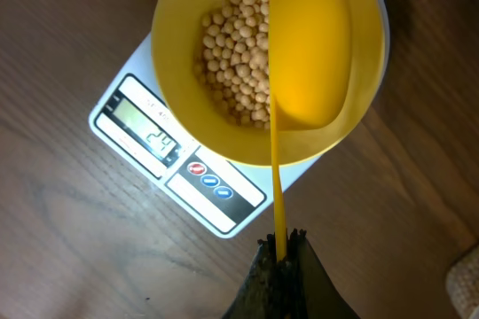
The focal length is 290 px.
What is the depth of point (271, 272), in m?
0.070
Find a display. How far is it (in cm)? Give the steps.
Location: (128, 113)
Opposite edges: (118, 105), (169, 151)
Apparent span = sqrt((169 - 118)^2 + (151 - 105)^2) = 69 px
Physical span: about 5.1 cm
Distance = focal length * physical span / apparent span = 290 * 5.1 / 69 = 21.4 cm
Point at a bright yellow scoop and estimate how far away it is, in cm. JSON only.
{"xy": [310, 29], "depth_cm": 11.2}
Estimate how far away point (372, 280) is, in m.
0.277
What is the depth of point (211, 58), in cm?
18.1
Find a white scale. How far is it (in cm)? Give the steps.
Location: (220, 189)
Opposite edges: (116, 77), (248, 224)
Apparent span = sqrt((248 - 116)^2 + (224 - 77)^2) = 198 px
Physical span: about 15.3 cm
Distance = focal length * physical span / apparent span = 290 * 15.3 / 198 = 22.4 cm
